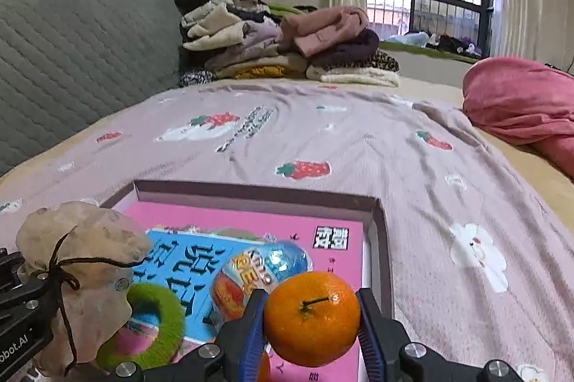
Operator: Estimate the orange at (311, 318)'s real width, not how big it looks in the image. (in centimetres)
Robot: 3.5
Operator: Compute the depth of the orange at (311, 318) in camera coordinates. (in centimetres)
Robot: 9.3
